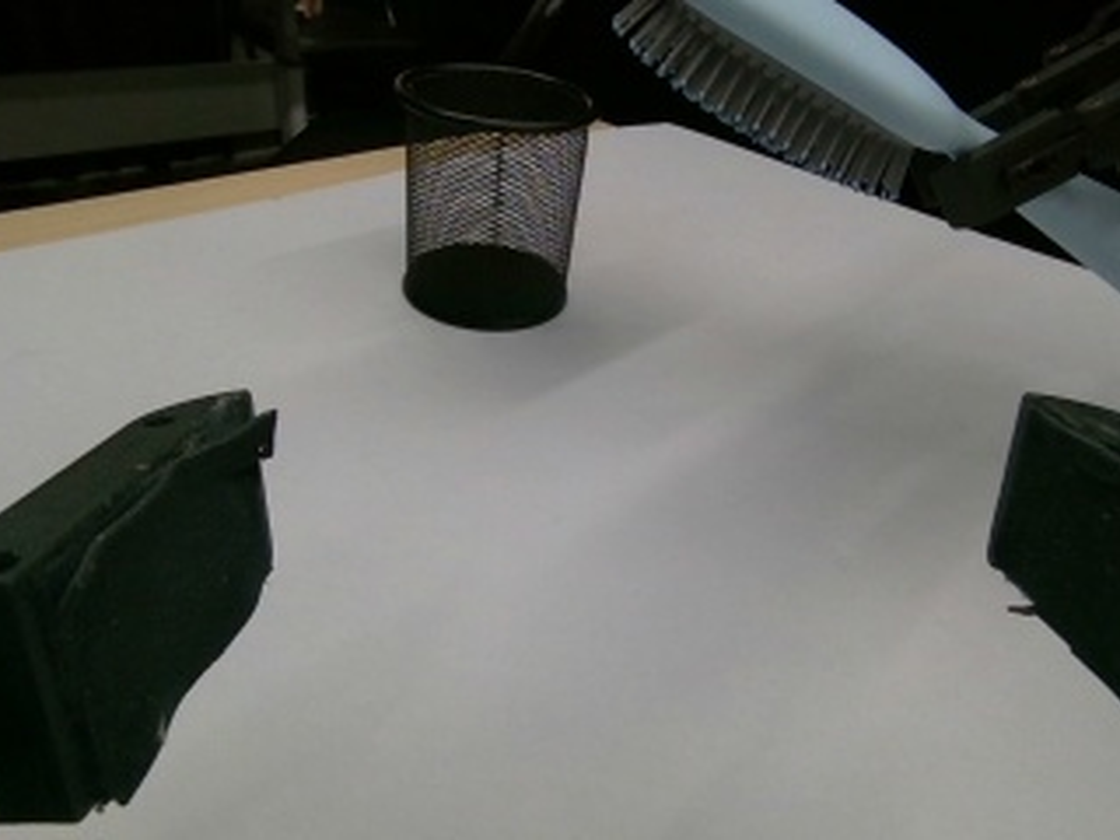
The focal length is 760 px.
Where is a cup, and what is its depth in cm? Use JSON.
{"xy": [484, 124], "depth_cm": 29.8}
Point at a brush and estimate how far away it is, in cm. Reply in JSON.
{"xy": [785, 64], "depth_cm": 23.3}
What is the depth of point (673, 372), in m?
0.353
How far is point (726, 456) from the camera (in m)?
0.307
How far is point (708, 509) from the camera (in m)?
0.280
